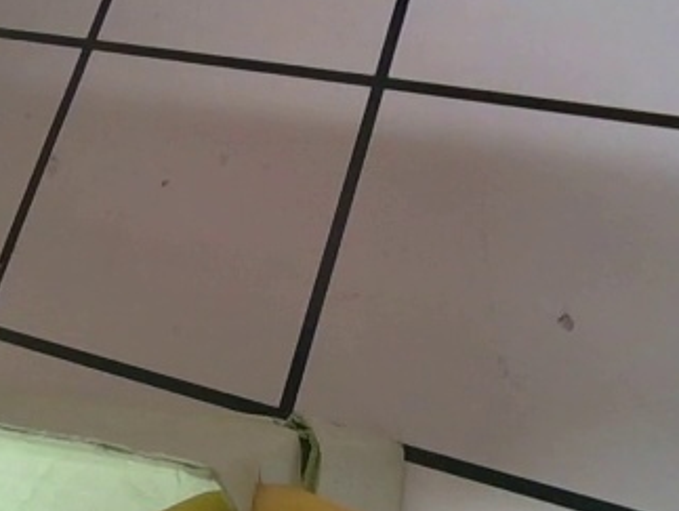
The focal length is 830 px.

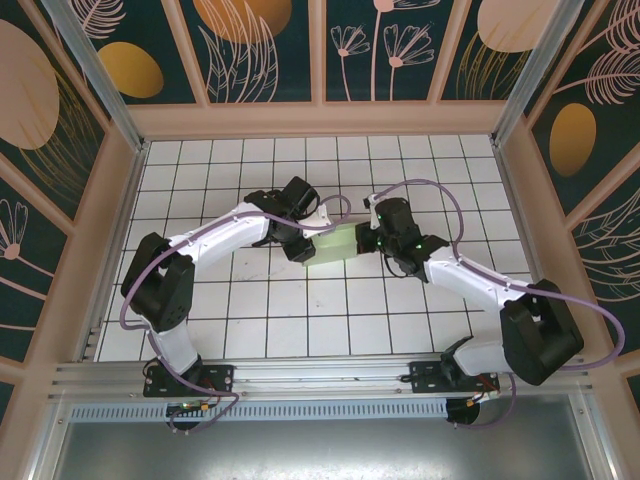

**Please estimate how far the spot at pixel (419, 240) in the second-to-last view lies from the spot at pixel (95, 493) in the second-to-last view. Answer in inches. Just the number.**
5.5

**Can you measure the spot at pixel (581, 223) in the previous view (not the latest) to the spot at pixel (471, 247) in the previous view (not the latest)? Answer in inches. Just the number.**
1.1

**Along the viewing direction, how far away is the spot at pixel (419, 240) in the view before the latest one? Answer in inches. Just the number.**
9.0

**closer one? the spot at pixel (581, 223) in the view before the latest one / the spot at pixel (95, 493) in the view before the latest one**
spot at pixel (95, 493) in the view before the latest one

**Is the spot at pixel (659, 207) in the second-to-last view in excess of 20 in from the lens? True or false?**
false

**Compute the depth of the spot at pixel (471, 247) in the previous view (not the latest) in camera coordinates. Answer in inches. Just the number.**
8.9

